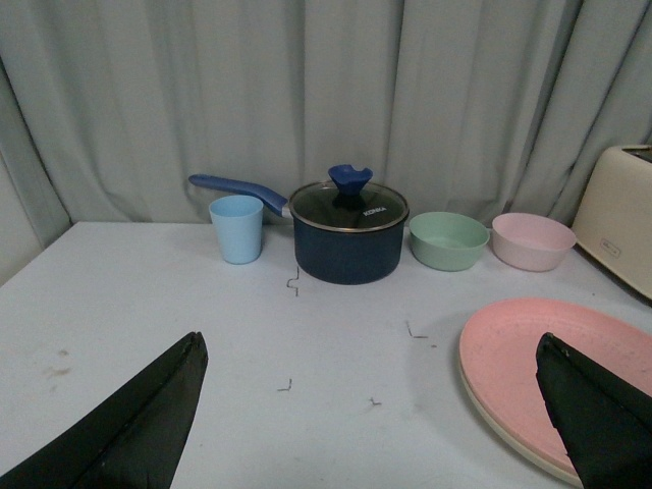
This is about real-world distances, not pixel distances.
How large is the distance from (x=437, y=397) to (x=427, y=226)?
0.33 m

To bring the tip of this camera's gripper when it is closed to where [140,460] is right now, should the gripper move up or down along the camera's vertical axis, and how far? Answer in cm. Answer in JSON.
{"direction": "down", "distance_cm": 1.7}

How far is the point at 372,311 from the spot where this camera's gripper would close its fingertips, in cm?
42.5

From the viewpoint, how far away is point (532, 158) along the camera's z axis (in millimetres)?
633

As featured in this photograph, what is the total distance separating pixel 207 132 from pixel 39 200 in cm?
28.9

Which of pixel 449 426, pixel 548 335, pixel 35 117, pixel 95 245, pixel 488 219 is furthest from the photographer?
pixel 488 219

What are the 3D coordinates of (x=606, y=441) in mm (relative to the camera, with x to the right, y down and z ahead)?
(55, 37, 78)

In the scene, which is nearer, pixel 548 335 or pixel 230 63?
pixel 548 335

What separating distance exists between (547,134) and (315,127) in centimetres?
34.8

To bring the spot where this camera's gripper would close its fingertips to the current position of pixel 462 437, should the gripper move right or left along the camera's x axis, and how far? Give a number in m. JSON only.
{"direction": "right", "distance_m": 0.113}

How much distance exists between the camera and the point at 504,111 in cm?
59.1

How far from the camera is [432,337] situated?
476 mm

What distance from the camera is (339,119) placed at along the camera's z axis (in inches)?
23.07

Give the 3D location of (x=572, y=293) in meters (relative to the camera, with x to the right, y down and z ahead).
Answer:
(0.341, 0.060, 0.559)

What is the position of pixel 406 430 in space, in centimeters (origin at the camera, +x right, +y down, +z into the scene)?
(7.4, 16.4, 36.8)

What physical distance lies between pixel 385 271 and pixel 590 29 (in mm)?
411

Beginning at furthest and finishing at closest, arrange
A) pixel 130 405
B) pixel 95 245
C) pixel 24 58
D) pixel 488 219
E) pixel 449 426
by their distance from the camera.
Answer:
pixel 488 219, pixel 95 245, pixel 24 58, pixel 449 426, pixel 130 405

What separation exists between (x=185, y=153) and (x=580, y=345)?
1.929 ft

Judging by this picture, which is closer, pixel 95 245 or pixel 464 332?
pixel 464 332

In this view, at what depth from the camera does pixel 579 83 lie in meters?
0.56

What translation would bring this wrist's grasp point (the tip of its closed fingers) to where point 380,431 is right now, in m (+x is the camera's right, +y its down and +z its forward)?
(0.041, 0.143, 0.265)

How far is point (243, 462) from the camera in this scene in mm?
340

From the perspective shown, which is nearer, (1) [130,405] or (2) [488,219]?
(1) [130,405]

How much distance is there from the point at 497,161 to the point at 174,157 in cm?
50.1

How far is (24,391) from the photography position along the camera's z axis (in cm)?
40.0

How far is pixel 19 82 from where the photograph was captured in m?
0.56

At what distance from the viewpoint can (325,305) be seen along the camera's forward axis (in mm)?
529
